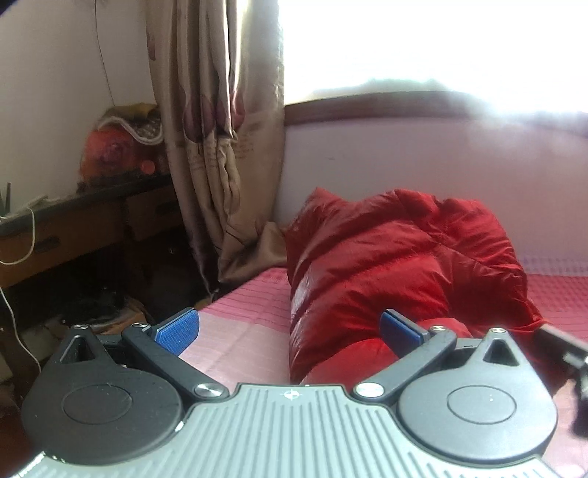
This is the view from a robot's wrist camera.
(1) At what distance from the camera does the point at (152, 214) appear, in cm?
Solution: About 97.0 centimeters from the camera.
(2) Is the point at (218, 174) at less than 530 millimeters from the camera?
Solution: No.
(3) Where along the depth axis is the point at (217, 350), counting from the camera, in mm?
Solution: Estimated at 433 millimeters.
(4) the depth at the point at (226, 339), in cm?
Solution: I'd estimate 46.2 centimeters.
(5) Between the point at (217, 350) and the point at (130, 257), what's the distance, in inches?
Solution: Just about 29.9 inches.
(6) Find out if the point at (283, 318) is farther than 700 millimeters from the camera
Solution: No.
